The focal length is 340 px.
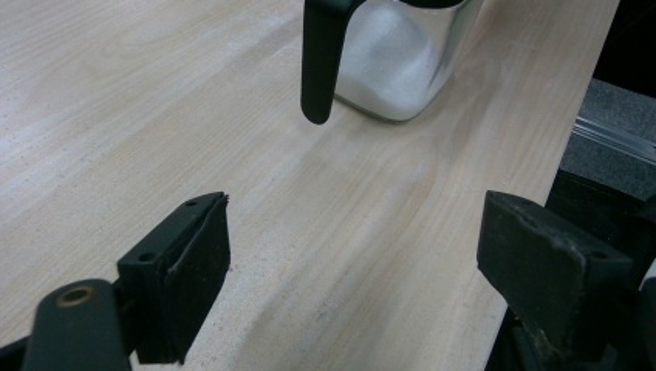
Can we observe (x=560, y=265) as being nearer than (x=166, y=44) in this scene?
Yes

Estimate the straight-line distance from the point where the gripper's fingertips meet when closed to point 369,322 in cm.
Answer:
4.8

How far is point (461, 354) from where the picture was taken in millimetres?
124

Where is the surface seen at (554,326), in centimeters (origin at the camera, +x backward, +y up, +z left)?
(-7.1, -3.0, -4.8)

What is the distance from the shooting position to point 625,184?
895 millimetres

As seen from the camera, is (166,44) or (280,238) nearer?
(280,238)

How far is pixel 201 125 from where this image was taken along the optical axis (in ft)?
0.590

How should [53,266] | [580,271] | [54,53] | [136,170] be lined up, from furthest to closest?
[54,53] > [136,170] > [53,266] > [580,271]

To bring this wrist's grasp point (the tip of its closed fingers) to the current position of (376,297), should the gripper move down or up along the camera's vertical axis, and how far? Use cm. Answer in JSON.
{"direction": "down", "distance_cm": 3.7}

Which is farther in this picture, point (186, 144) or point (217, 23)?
point (217, 23)

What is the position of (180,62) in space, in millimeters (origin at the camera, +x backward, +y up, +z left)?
(-207, 76, 92)

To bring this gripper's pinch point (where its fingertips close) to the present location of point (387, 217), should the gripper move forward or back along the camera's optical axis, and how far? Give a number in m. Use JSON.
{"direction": "forward", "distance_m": 0.041}

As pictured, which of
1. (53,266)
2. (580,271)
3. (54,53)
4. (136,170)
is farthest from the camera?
(54,53)

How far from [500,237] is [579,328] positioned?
2.8cm

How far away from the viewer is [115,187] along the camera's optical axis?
156mm

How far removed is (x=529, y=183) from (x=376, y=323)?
0.108 meters

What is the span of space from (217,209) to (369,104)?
12.1 cm

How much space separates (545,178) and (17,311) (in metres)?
0.237

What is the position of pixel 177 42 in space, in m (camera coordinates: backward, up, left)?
(-0.218, 0.094, 0.099)

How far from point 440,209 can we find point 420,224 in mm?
14

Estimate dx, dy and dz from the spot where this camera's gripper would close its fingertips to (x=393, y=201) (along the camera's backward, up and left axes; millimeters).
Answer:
(-46, 0, -21)

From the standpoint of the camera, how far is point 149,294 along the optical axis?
0.062 metres

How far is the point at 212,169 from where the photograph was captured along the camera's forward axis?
165 millimetres

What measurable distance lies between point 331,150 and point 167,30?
0.488ft

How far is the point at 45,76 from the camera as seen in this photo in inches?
7.64

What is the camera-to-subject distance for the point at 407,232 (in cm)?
15.1

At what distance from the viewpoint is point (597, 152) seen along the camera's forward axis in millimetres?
947
